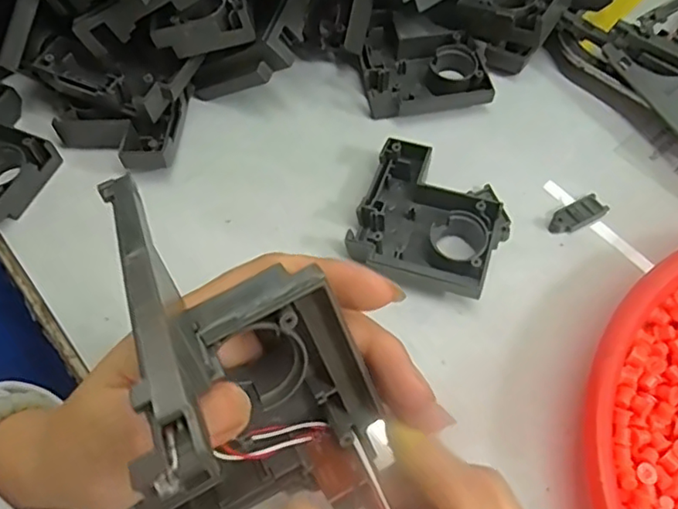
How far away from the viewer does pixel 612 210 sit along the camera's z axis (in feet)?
1.13

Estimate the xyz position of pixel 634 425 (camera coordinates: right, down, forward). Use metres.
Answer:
(0.136, 0.079, 0.271)

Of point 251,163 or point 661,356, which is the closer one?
point 661,356

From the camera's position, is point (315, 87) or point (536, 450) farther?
point (315, 87)

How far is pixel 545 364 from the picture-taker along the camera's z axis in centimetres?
30.3

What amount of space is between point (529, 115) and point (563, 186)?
5.8cm

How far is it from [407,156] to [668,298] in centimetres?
15.7

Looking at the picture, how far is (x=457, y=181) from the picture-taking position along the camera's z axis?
354 millimetres

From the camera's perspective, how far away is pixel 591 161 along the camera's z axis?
0.36 m

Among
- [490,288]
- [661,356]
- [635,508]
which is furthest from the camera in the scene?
[490,288]

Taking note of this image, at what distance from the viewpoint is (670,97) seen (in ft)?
1.15

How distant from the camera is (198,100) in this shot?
392 millimetres

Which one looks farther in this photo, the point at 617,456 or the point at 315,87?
the point at 315,87

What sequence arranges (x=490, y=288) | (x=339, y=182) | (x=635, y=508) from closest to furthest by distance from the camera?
1. (x=635, y=508)
2. (x=490, y=288)
3. (x=339, y=182)

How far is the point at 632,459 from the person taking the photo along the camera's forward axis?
265 mm

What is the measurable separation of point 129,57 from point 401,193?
0.598 ft

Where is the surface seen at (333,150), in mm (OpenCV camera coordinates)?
(-3, -65, 370)

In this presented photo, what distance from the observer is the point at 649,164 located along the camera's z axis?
1.186 ft

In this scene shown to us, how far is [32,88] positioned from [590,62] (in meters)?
0.37

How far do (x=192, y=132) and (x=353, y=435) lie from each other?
0.26m

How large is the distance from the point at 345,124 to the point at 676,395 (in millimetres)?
239

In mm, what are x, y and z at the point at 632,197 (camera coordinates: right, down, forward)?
(175, -34, 349)

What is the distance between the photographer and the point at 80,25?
0.33m
